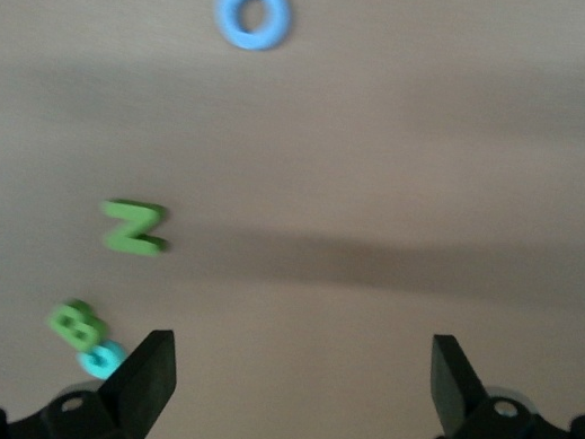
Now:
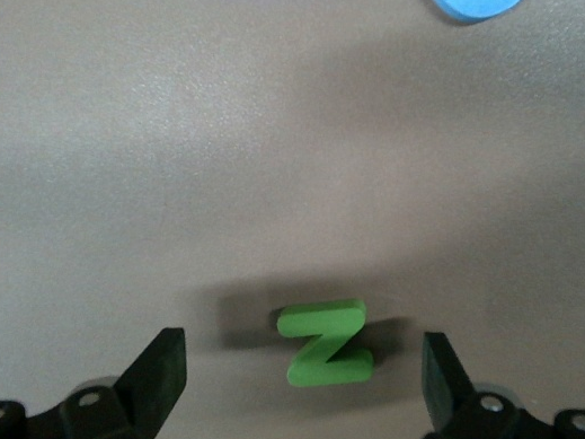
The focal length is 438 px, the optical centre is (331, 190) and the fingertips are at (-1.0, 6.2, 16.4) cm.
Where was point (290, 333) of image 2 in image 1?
[107, 213]
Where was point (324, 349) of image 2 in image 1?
[129, 229]
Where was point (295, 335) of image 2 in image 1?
[111, 216]
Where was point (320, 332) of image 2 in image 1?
[129, 218]
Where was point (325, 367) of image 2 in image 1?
[129, 241]
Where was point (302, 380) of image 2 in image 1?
[112, 245]
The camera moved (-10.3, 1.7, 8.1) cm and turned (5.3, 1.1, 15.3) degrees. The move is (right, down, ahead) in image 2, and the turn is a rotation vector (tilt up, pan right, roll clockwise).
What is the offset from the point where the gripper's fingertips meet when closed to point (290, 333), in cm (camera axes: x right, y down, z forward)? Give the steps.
Same point in image 1: (107, 213)
Lens distortion: small
Without the rotation = (107, 213) rotated by (-5.3, -1.1, -15.3) degrees = (113, 315)
Parallax in x = 113 - 290 = -177 px
Pixels from centre = 113 - 331 = -218 px
Depth = (focal length * move right - pixels from centre * move ahead) / parallax = (438 * (-10.3) - (-218) * 8.1) / (-177) = (-4511.4 - (-1765.8)) / (-177) = -2745.6 / (-177) = 15.5 cm
Right of the camera = (x - centre x) * depth / focal length = (290 - 331) * 15.5 / 438 = -1.5 cm
Down from the camera = (y - centre y) * depth / focal length = (333 - 190) * 15.5 / 438 = 5.1 cm
Offset = (right, down, depth) - fingertips = (-1.5, 5.1, 15.5) - (-1.0, 6.2, 16.4) = (-0.5, -1.1, -0.9) cm
Between the fingers? maybe
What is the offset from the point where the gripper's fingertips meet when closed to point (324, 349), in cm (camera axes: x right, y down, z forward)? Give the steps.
Same point in image 1: (129, 229)
Lens distortion: small
Without the rotation = (129, 229) rotated by (-5.3, -1.1, -15.3) degrees = (138, 325)
Parallax in x = 138 - 324 = -186 px
Pixels from centre = 138 - 331 = -193 px
Depth = (focal length * move right - pixels from centre * move ahead) / parallax = (438 * (-10.3) - (-193) * 8.1) / (-186) = (-4511.4 - (-1563.3)) / (-186) = -2948.1 / (-186) = 15.8 cm
Right of the camera = (x - centre x) * depth / focal length = (324 - 331) * 15.8 / 438 = -0.3 cm
Down from the camera = (y - centre y) * depth / focal length = (349 - 190) * 15.8 / 438 = 5.7 cm
Offset = (right, down, depth) - fingertips = (-0.3, 5.7, 15.8) - (-1.0, 6.2, 16.4) = (0.7, -0.5, -0.6) cm
Between the fingers? yes
